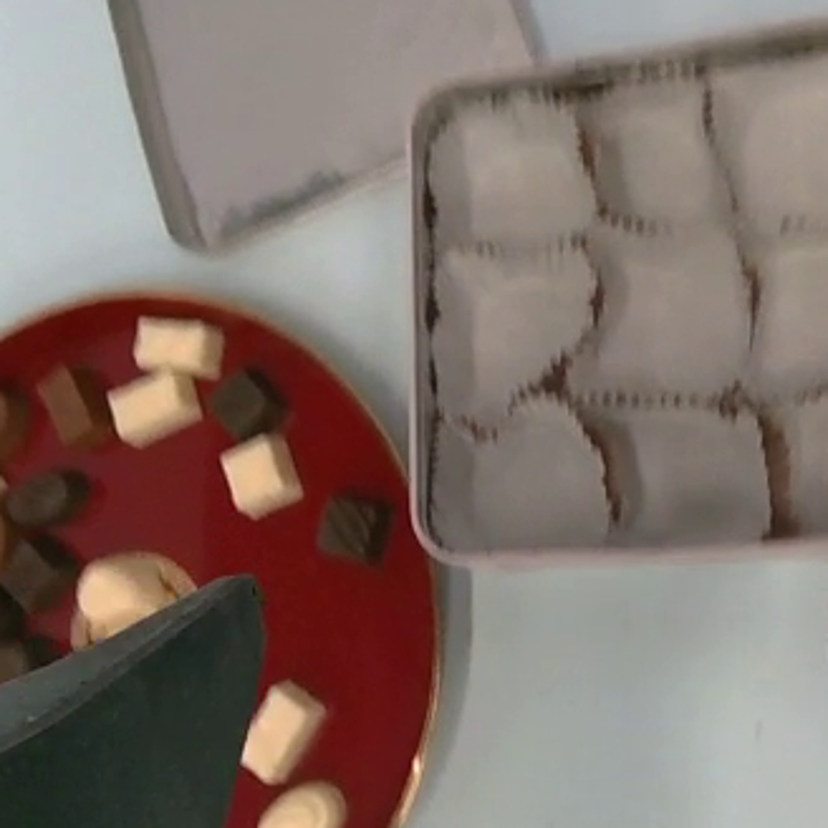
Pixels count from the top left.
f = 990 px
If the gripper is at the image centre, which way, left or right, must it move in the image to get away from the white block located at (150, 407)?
Right
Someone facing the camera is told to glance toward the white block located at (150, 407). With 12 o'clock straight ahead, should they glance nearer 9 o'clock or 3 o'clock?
3 o'clock
